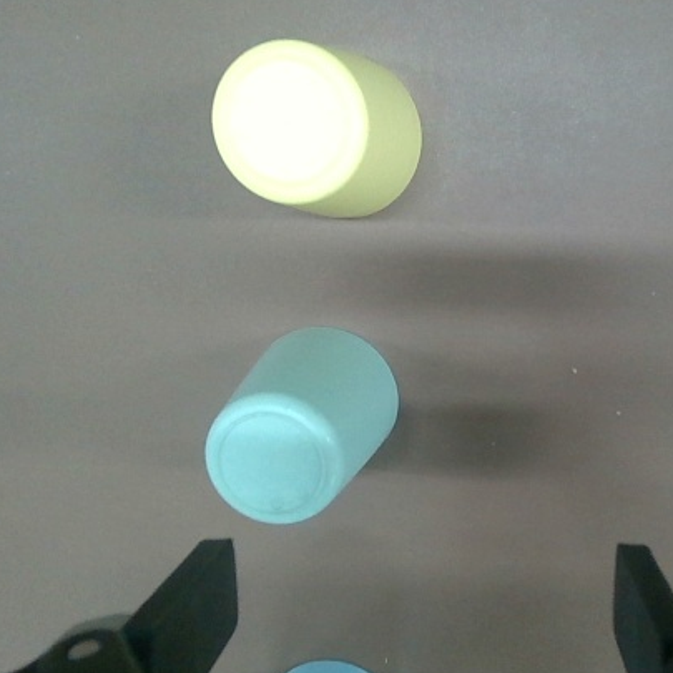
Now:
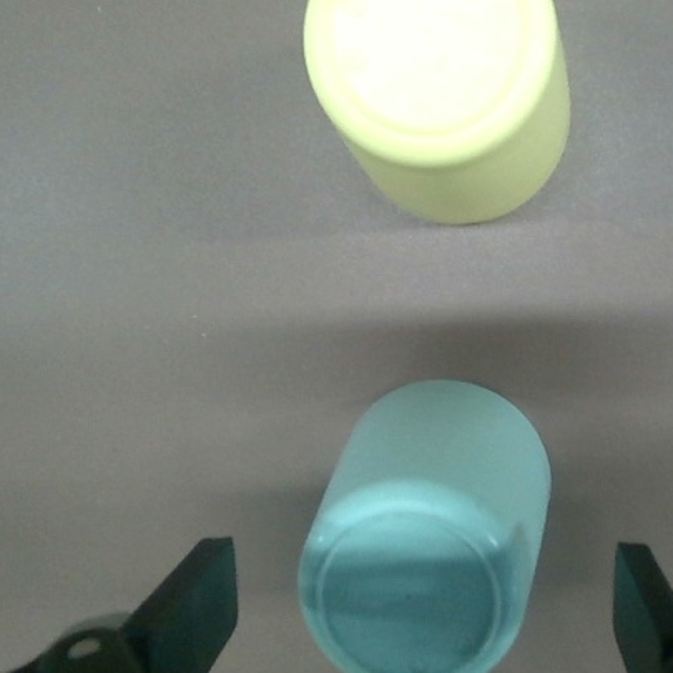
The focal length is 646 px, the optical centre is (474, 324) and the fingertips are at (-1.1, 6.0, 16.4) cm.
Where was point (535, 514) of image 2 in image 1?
[372, 425]
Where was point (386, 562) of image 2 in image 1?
[259, 443]
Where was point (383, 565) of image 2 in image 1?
[257, 444]
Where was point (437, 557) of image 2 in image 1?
[289, 442]
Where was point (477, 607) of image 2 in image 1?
[312, 473]
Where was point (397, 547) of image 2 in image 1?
[266, 434]
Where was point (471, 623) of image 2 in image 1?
[308, 482]
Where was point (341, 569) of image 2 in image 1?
[232, 444]
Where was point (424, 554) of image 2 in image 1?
[281, 439]
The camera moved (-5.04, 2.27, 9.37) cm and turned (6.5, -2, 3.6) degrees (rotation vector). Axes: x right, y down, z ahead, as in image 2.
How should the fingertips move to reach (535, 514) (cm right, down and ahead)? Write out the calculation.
In image 1: (372, 425)
Lens distortion: small
Without the rotation = (372, 425) rotated by (-6.5, 2, -3.6) degrees = (402, 507)
Parallax in x = 402 − 535 = -133 px
Pixels from centre = 402 − 474 = -72 px
Depth = (focal length × move right − pixels from centre × move ahead) ÷ parallax = (646 × (-5.04) − (-72) × 9.37) ÷ (-133) = (-3255.84 − (-674.64)) ÷ (-133) = -2581.2 ÷ (-133) = 19.4 cm
Right of the camera = (x − centre x) × depth ÷ focal length = (535 − 474) × 19.4 ÷ 646 = 1.8 cm
Down from the camera = (y − centre y) × depth ÷ focal length = (514 − 324) × 19.4 ÷ 646 = 5.7 cm
From the fingertips = (right, down, depth) − fingertips = (1.8, 5.7, 19.4) − (-1.1, 6.0, 16.4) = (2.9, -0.3, 3.0) cm
Between the fingers? no
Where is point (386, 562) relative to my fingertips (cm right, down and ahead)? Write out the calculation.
In image 1: (259, 443)
Lens distortion: small
Without the rotation = (259, 443) rotated by (-6.5, 2, -3.6) degrees = (288, 532)
Parallax in x = 288 − 386 = -98 px
Pixels from centre = 288 − 474 = -186 px
Depth = (focal length × move right − pixels from centre × move ahead) ÷ parallax = (646 × (-5.04) − (-186) × 9.37) ÷ (-98) = (-3255.84 − (-1742.82)) ÷ (-98) = -1513.02 ÷ (-98) = 15.4 cm
Right of the camera = (x − centre x) × depth ÷ focal length = (386 − 474) × 15.4 ÷ 646 = -2.1 cm
Down from the camera = (y − centre y) × depth ÷ focal length = (562 − 324) × 15.4 ÷ 646 = 5.7 cm
From the fingertips = (right, down, depth) − fingertips = (-2.1, 5.7, 15.4) − (-1.1, 6.0, 16.4) = (-1.0, -0.3, -1.0) cm
Between the fingers? yes
